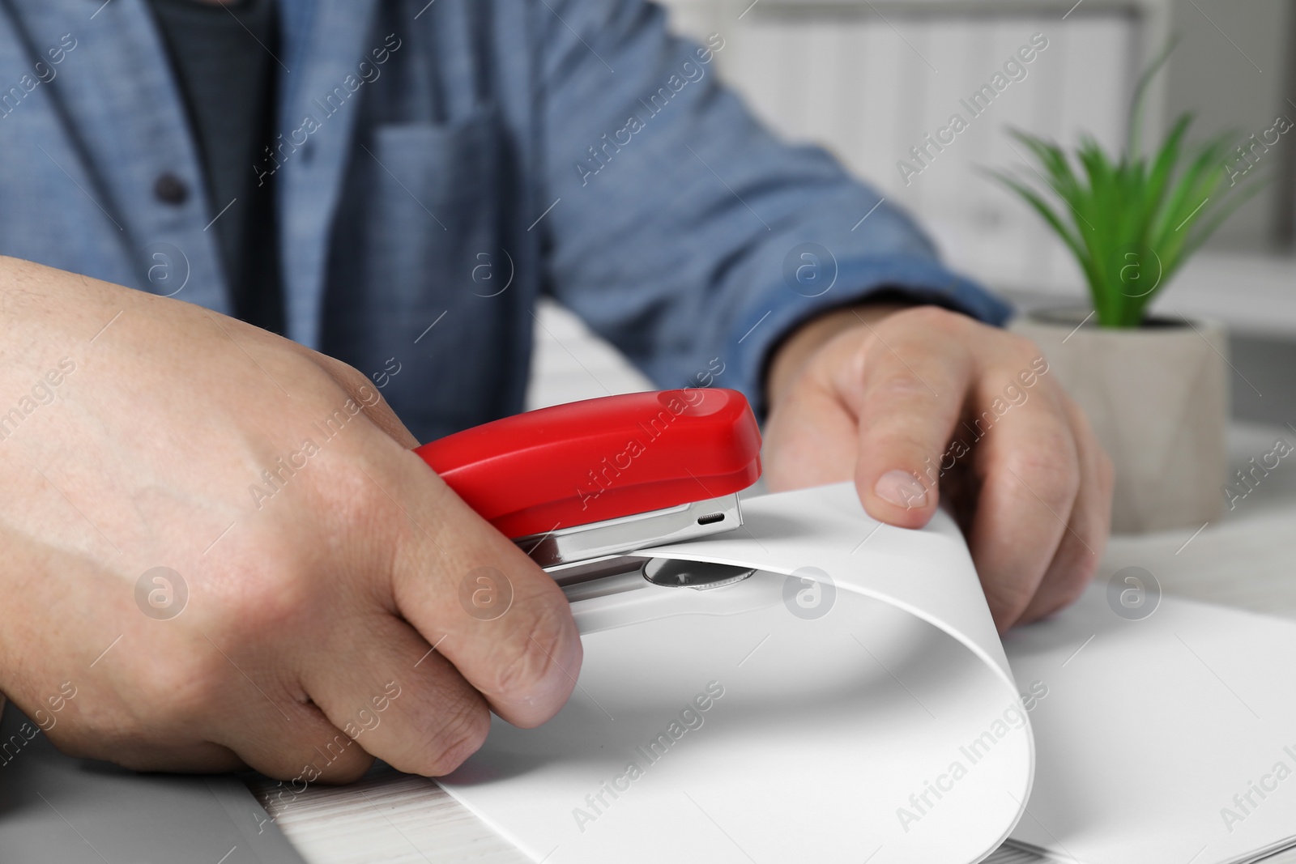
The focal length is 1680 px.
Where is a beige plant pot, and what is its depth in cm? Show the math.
Pixel: (1147, 408)
Opposite edges: (1088, 310), (1212, 520)
Apparent size = sqrt((1212 - 1088)**2 + (520 - 310)**2) = 244 px
Real size ~ 8.2 cm
Distance = focal length * real size / apparent size = 1680 * 8.2 / 244 = 56.5 cm
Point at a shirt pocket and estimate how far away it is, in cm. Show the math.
Pixel: (425, 274)
Opposite edges: (418, 123), (433, 436)
Apparent size = sqrt((433 - 418)**2 + (436 - 123)**2) = 313 px
Real size ~ 13.7 cm
Distance = focal length * real size / apparent size = 1680 * 13.7 / 313 = 73.5 cm
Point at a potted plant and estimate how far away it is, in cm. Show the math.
Pixel: (1120, 333)
Opposite edges: (1140, 80), (1166, 527)
Apparent size = sqrt((1166 - 1140)**2 + (527 - 80)**2) = 448 px
Real size ~ 15.4 cm
Distance = focal length * real size / apparent size = 1680 * 15.4 / 448 = 57.8 cm
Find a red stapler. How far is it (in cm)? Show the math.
Pixel: (609, 477)
Opposite edges: (451, 487), (760, 466)
Apparent size = sqrt((760 - 451)**2 + (487 - 466)**2) = 310 px
Real size ~ 7.0 cm
Distance = focal length * real size / apparent size = 1680 * 7.0 / 310 = 37.9 cm
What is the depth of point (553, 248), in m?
0.809
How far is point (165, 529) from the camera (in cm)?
36.2
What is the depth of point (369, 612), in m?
0.369
